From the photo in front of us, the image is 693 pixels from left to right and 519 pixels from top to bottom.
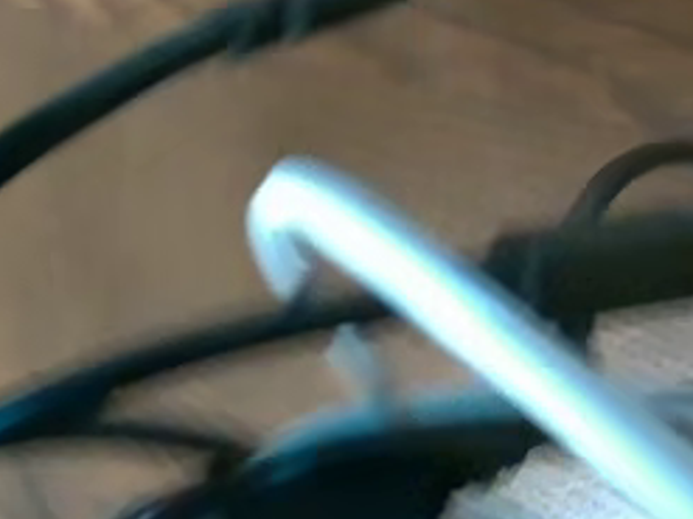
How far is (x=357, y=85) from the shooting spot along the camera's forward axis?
12.72 inches

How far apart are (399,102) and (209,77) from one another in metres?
0.10

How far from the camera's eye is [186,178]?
377 mm

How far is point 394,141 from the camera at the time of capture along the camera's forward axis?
313 mm

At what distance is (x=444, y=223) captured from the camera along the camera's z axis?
29.8cm

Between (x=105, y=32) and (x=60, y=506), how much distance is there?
8.97 inches

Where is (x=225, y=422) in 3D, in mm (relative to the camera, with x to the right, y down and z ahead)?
(-48, 65, 356)

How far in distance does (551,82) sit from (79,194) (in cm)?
23.7

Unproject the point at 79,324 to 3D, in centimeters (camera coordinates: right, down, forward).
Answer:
(-12.7, 3.1, 42.1)

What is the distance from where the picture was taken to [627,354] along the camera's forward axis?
0.26 meters

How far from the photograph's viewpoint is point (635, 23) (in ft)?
0.87

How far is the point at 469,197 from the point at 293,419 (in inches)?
4.16

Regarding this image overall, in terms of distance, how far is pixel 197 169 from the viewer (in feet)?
1.22

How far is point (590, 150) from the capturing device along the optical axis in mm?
270

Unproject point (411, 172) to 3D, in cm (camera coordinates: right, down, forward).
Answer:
(2.0, -2.8, 30.8)

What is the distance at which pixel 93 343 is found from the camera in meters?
0.41
